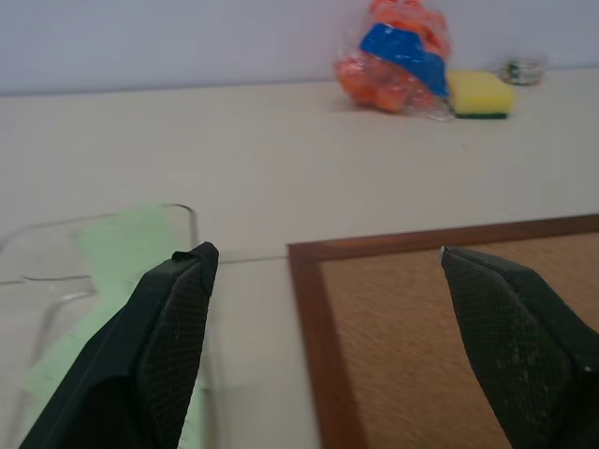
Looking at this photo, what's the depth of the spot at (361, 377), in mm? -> 183 mm
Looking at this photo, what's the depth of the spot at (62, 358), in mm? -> 202 mm
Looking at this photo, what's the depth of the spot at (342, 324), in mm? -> 207 mm
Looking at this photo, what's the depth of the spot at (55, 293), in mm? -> 239 mm
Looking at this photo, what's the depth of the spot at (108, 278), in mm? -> 229 mm
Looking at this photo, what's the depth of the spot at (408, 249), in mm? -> 253 mm
